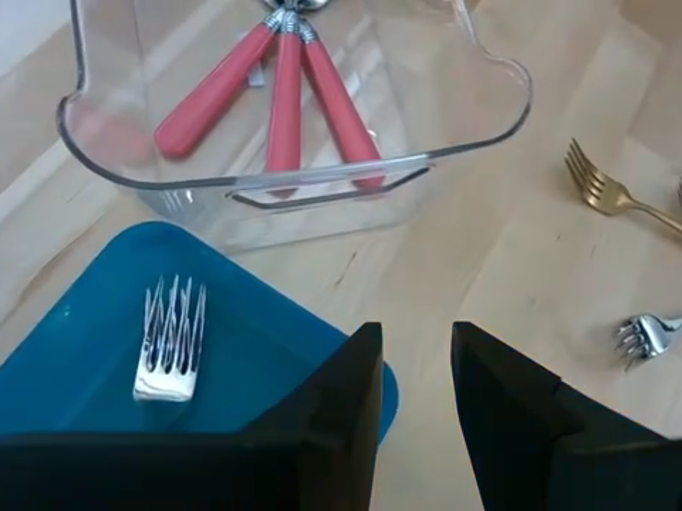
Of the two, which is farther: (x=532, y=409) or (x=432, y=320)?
(x=432, y=320)

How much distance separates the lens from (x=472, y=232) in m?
0.273

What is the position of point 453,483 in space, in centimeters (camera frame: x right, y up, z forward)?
(5.8, -11.7, 23.0)

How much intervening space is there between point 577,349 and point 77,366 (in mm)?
258

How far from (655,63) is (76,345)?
1.383ft

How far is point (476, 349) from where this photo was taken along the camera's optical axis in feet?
0.283

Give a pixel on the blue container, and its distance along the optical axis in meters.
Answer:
(127, 371), 0.224 meters

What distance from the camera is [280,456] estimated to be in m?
0.035

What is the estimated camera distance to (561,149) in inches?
11.86

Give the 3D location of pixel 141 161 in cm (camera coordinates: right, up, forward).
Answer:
(-10.9, 5.2, 26.0)

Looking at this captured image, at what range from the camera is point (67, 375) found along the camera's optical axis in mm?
199

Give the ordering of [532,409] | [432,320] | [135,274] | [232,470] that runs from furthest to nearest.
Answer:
1. [432,320]
2. [135,274]
3. [532,409]
4. [232,470]

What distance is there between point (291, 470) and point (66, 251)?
24.6cm

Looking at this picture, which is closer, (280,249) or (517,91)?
(280,249)

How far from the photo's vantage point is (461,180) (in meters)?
0.283

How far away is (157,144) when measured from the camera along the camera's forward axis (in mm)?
256

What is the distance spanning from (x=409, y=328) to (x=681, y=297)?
18.4 centimetres

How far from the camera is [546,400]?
2.56 inches
